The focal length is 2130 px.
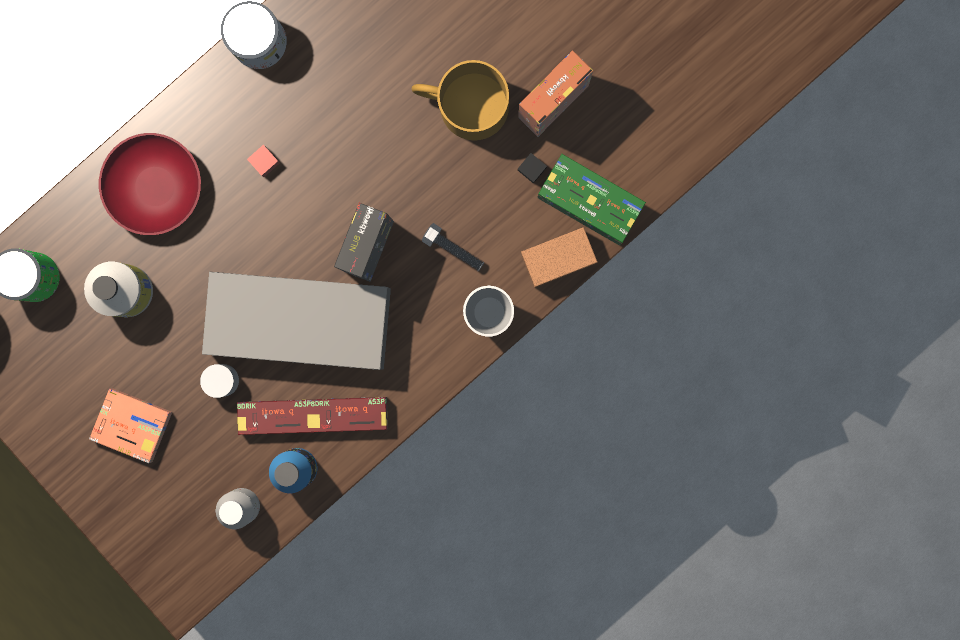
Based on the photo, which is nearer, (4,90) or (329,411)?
(329,411)

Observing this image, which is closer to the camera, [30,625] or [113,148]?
[113,148]

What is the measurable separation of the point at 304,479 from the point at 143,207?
0.43 meters

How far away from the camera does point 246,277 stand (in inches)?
107.94

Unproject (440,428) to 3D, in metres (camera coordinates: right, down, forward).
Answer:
(-0.068, 0.186, 3.651)

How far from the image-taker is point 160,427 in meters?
2.79

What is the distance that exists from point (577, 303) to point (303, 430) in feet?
3.18

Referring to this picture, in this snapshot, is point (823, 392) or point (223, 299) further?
point (823, 392)

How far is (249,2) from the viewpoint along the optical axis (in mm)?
2719

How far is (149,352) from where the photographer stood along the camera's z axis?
2.82 metres

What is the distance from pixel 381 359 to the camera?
274.9cm

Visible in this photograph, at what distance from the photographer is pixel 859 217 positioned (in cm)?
364.7

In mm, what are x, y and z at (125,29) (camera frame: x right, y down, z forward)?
(-611, -501, 3667)

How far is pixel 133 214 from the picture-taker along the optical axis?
2.81 meters

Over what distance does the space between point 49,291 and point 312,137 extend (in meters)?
0.40

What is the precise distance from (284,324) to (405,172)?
0.27m

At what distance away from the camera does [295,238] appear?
9.262 feet
